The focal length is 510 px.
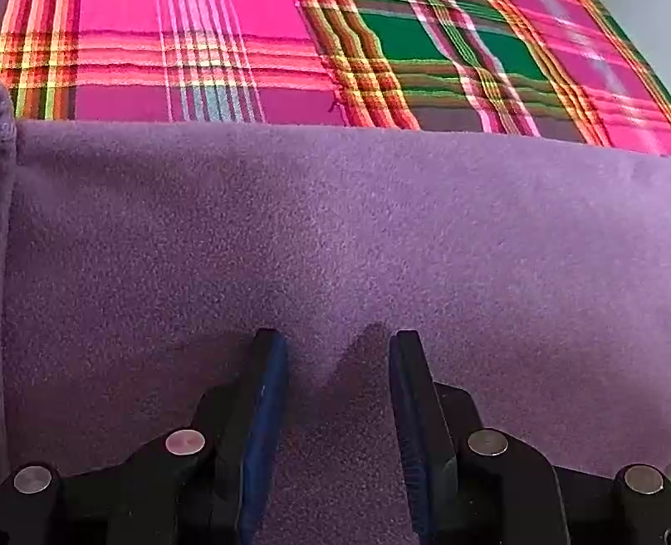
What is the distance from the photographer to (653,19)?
0.874 m

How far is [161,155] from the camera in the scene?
0.130m

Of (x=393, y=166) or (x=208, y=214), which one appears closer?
(x=208, y=214)

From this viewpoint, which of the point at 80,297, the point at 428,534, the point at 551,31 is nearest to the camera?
the point at 428,534

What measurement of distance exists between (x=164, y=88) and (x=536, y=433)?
0.547 ft

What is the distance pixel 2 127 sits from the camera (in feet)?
0.324

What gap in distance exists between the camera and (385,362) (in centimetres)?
13.9

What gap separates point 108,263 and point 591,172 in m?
0.196

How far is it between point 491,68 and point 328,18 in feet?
0.297

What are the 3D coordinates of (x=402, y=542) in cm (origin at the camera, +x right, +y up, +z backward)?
(1.7, -7.1, -12.1)

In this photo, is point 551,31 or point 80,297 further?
point 551,31

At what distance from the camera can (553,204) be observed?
0.186m

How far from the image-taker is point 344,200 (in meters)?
0.150

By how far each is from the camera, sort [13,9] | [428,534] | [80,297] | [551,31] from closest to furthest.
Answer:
[428,534] → [80,297] → [13,9] → [551,31]

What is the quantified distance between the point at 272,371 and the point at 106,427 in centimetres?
4.1

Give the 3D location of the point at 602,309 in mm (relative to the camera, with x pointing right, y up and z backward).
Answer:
(99, -16, -174)

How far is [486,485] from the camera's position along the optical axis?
2.95 inches

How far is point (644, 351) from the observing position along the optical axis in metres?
0.176

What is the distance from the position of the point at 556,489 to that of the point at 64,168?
0.129m

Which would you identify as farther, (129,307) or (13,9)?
(13,9)

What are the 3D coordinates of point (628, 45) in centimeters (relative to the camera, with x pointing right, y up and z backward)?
(25.7, 19.2, -36.3)

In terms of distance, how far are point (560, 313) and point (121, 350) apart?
13.9 cm

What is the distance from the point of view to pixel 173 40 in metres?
0.171
